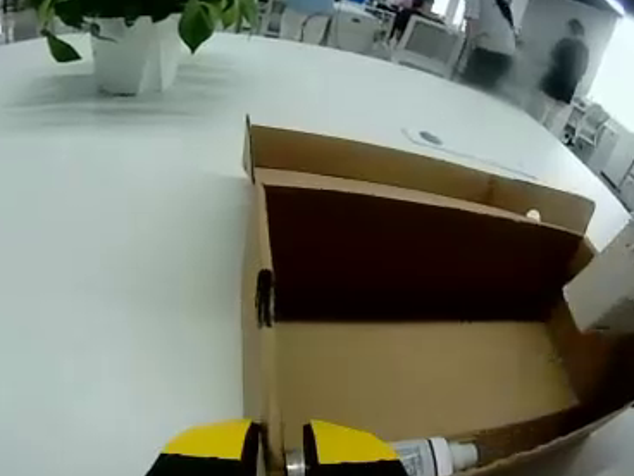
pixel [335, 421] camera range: 191 millimetres
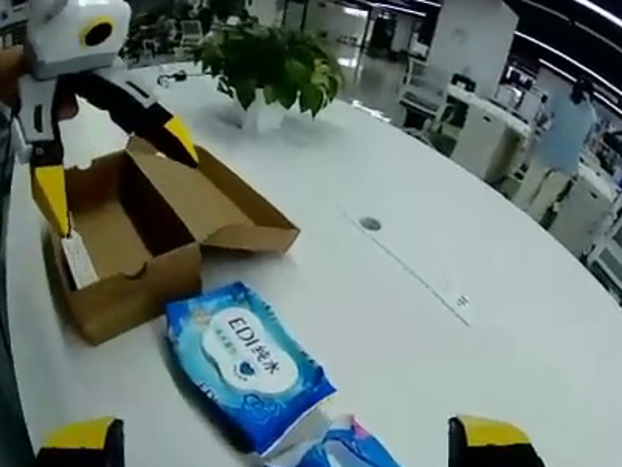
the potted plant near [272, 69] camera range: 699 millimetres
